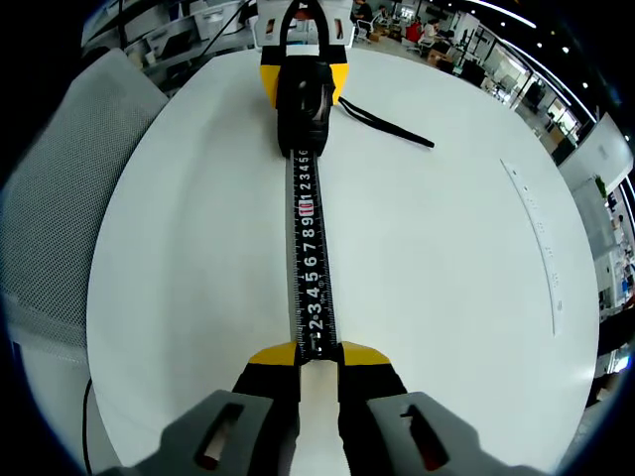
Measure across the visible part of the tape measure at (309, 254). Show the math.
True span ≈ 2.0 cm
Opposite edges: (293, 256), (326, 253)
Span in the image = √((326 − 293)² + (256 − 253)²) = 33 px
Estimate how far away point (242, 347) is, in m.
0.120
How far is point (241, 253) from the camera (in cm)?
14.4
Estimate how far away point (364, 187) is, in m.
0.174
